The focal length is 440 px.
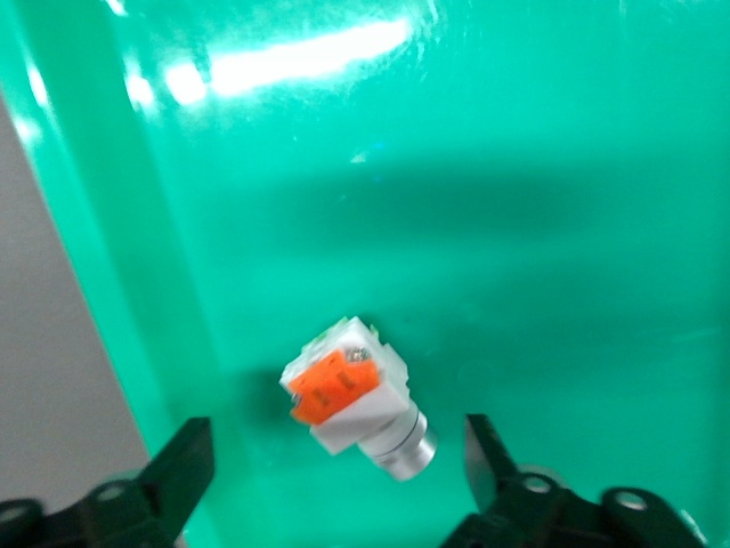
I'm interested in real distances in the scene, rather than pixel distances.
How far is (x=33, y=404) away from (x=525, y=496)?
0.724 ft

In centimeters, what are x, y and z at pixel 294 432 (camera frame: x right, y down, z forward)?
(-3.4, 7.0, 20.2)

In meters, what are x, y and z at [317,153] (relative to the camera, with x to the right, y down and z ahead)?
(-0.019, -0.046, 0.161)

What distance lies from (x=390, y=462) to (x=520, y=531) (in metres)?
0.091

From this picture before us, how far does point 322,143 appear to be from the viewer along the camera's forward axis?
0.160 m

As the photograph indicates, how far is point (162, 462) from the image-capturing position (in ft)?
0.397

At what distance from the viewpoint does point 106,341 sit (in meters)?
0.156

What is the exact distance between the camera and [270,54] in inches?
5.95

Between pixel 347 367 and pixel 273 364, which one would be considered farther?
pixel 273 364

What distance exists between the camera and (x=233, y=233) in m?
0.172

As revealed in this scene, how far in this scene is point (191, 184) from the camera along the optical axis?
0.548ft

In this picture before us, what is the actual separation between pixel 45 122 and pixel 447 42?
0.425 ft

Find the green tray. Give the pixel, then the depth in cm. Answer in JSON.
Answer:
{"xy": [513, 170], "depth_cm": 16.0}

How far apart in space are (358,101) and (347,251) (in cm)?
5.5

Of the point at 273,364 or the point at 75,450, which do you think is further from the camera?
the point at 75,450

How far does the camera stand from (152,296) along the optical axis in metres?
0.161

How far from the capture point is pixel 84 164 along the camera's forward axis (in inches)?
5.51
